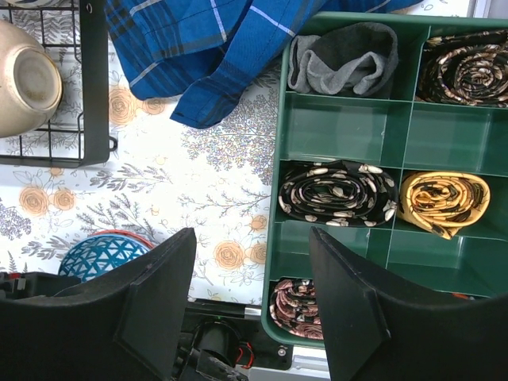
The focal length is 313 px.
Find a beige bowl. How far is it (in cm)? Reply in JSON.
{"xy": [28, 75], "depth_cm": 28.4}
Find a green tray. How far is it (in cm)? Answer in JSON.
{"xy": [341, 127], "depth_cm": 34.3}
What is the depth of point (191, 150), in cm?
36.6
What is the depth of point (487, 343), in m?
0.040
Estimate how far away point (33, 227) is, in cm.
40.3
